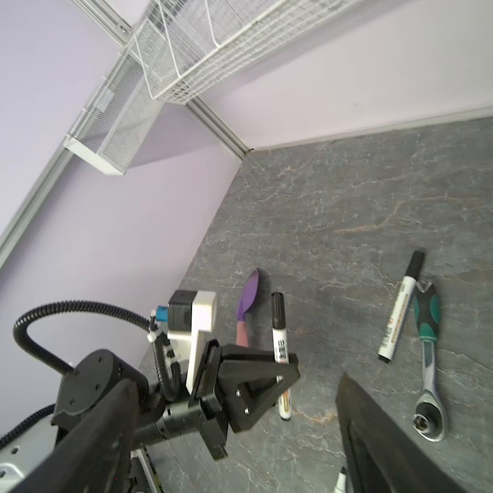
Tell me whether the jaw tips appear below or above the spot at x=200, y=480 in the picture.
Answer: above
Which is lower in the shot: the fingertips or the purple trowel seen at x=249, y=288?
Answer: the fingertips
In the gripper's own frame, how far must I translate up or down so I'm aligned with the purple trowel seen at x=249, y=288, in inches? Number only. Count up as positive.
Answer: -8.7
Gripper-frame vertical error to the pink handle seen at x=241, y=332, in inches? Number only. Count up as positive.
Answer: -10.4
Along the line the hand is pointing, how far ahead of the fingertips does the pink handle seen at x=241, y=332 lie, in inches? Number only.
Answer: 11.9
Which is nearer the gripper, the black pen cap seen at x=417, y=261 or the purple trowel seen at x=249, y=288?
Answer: black pen cap
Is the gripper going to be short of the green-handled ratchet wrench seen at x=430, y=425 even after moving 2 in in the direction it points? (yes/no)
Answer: yes
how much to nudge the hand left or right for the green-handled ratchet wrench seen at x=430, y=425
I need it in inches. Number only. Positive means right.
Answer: 7.2
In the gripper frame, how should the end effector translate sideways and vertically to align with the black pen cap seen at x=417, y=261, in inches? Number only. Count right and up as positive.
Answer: (9.0, -3.5)
